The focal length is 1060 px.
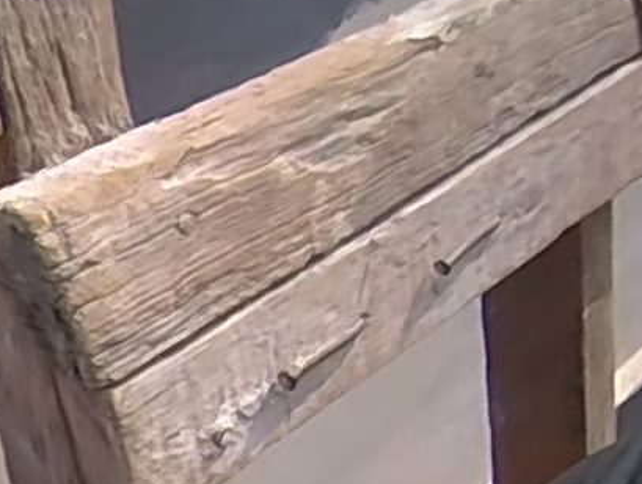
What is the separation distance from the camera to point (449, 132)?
1.270ft

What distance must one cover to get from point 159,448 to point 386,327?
0.342ft

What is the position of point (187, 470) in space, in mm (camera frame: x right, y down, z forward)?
(-41, 71, 324)

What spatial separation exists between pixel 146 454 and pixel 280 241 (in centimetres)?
7.8

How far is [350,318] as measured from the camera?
1.199 ft

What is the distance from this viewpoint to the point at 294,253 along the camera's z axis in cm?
33.9

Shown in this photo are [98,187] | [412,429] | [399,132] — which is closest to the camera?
[98,187]

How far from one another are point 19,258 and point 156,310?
0.136 feet

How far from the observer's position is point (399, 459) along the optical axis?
1004 millimetres

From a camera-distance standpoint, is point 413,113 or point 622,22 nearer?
point 413,113

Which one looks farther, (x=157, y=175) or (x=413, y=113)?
(x=413, y=113)

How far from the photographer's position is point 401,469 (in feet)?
3.305

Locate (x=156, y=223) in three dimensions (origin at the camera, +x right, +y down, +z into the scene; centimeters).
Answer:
(-4.7, -0.5, 29.8)

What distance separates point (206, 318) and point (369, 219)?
0.076m

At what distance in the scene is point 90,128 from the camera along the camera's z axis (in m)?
0.317

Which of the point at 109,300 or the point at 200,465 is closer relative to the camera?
the point at 109,300

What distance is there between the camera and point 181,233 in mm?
305

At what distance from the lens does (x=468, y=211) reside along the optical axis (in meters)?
0.404

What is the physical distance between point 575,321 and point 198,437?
0.884ft

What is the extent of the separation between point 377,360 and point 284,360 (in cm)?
4.8

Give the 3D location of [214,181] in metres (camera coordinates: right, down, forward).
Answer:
(-0.031, -0.018, 0.313)

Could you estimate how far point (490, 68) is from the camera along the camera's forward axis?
39.8 cm

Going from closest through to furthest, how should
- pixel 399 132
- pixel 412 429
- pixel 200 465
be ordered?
1. pixel 200 465
2. pixel 399 132
3. pixel 412 429
